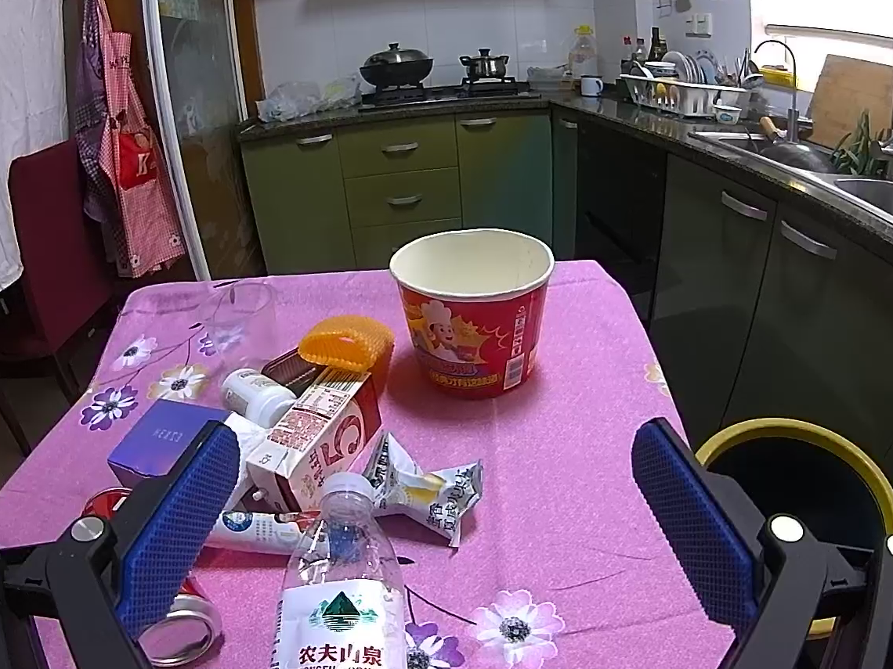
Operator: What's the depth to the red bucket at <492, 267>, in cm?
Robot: 43.7 centimetres.
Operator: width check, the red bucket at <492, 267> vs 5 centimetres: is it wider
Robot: Yes.
